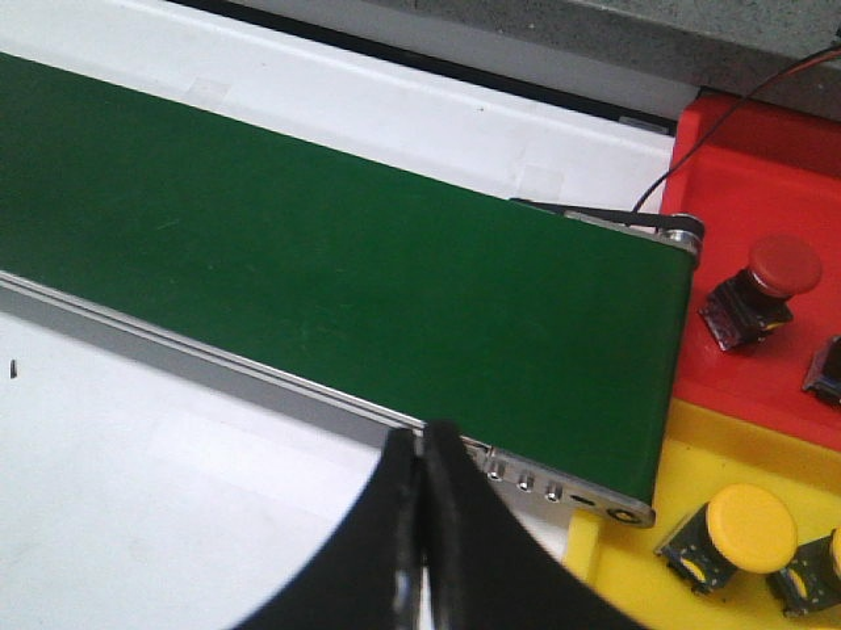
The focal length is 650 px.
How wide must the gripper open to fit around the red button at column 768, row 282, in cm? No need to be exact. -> roughly 4 cm
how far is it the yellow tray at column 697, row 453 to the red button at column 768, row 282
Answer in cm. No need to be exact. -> roughly 10 cm
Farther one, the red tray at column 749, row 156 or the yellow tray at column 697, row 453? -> the red tray
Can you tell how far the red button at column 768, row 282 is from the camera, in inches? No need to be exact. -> roughly 14 in
